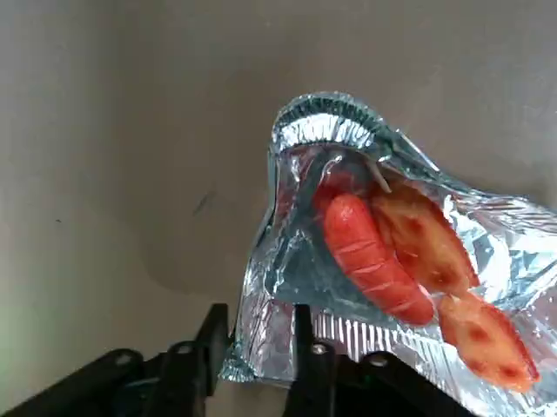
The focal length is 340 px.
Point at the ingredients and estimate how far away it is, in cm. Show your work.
Location: (392, 260)
Edges: (351, 279), (393, 251)
Apparent span = sqrt((393 - 351)^2 + (279 - 251)^2) = 50 px
Actual span: about 2.7 cm
Depth = focal length * actual span / apparent span = 340 * 2.7 / 50 = 18.4 cm
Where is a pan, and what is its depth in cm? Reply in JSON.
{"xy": [300, 252], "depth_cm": 18.3}
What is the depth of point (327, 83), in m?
0.162
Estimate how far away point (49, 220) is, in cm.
19.5
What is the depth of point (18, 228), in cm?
19.8
